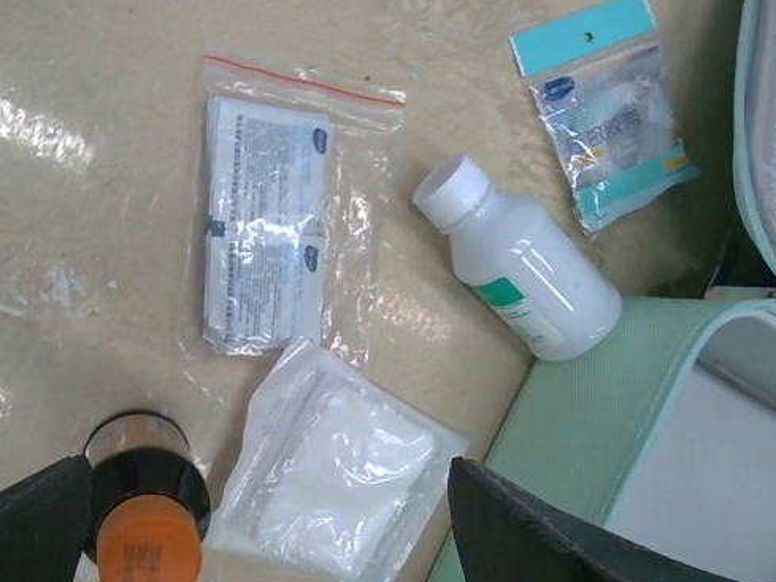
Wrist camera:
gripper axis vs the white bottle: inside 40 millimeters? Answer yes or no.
no

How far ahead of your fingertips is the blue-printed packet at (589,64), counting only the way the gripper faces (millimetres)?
around 220 millimeters

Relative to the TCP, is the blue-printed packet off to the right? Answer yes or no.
yes

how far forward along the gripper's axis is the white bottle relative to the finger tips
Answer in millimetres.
around 120 millimeters

